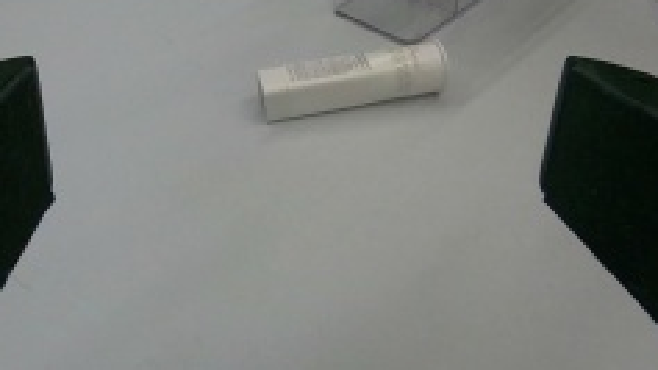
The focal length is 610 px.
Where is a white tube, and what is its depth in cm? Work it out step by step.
Pixel: (309, 87)
Opposite edges: (261, 96), (446, 62)
Apparent span = √((446 - 261)² + (96 - 62)²) = 188 px
Real span ≈ 8.9 cm
Depth = focal length × real span / apparent span = 610 × 8.9 / 188 = 28.9 cm
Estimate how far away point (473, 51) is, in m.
0.33
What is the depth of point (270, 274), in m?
0.22
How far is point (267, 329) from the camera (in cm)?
20.7
